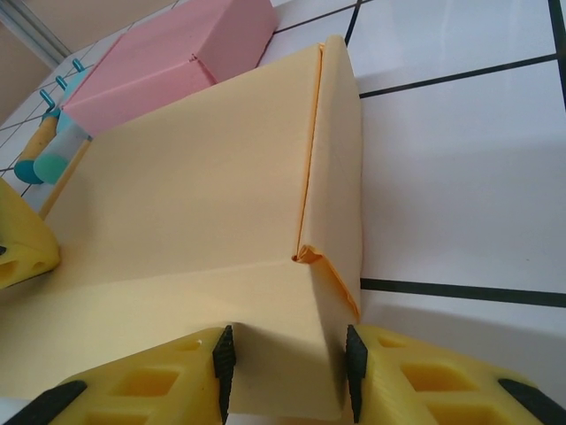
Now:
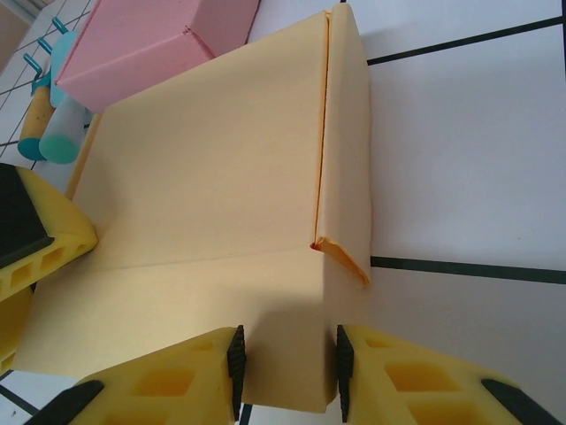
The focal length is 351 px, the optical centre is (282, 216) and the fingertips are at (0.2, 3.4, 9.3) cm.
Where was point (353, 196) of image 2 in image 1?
[341, 209]
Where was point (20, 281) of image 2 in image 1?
out of view
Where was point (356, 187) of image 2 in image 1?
[345, 202]
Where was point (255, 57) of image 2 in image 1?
[251, 83]
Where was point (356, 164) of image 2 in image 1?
[345, 180]
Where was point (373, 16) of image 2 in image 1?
[368, 62]
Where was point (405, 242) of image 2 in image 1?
[399, 264]
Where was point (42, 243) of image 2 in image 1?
out of view
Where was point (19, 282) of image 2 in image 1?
out of view
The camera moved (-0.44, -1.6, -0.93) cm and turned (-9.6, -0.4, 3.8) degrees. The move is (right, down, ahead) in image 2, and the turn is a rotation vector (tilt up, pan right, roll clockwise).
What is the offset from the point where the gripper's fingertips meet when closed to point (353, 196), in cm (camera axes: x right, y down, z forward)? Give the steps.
In image 1: (341, 209)
Lens distortion: small
Corrected for the turn = (341, 209) rotated by (9.6, 0.4, -3.8) degrees = (342, 145)
Shift in y = 145 - 196 = -51 px
Pixels from centre = 145 - 216 = -71 px
Depth = (focal length * move down - pixels from centre * move ahead) / shift = (351 * (-1.6) - (-71) * (-0.93)) / (-51) = (-561.6 - 66.03) / (-51) = -627.63 / (-51) = 12.3 cm
Right of the camera = (x - centre x) * depth / focal length = (353 - 282) * 12.3 / 351 = 2.5 cm
Down from the camera = (y - centre y) * depth / focal length = (196 - 216) * 12.3 / 351 = -0.7 cm
Offset = (right, down, depth) - fingertips = (2.5, -0.7, 12.3) - (0.2, 3.4, 9.3) = (2.3, -4.1, 3.0) cm
Between the fingers? no
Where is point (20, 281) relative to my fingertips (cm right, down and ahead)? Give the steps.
In image 1: out of view, so can't triangulate
Estimated depth ≈ 12.0 cm
Right of the camera = (x - centre x) * depth / focal length = (20 - 282) * 12.0 / 351 = -9.0 cm
Down from the camera = (y - centre y) * depth / focal length = (281 - 216) * 12.0 / 351 = 2.2 cm
Offset = (right, down, depth) - fingertips = (-9.0, 2.2, 12.0) - (0.2, 3.4, 9.3) = (-9.2, -1.2, 2.7) cm
Between the fingers? no
